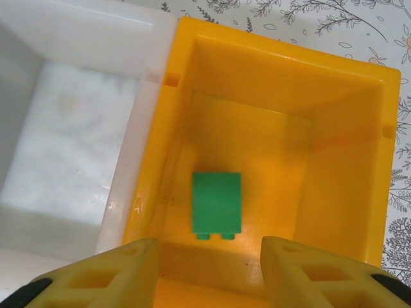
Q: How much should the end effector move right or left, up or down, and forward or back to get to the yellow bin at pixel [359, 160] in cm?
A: It needs 8.3cm to the right, 1.1cm up and 5.2cm forward.
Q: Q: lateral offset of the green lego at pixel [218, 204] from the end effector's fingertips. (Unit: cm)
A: About 0.6cm to the right.
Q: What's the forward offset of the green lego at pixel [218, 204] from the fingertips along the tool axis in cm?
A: About 5.8cm along the axis.
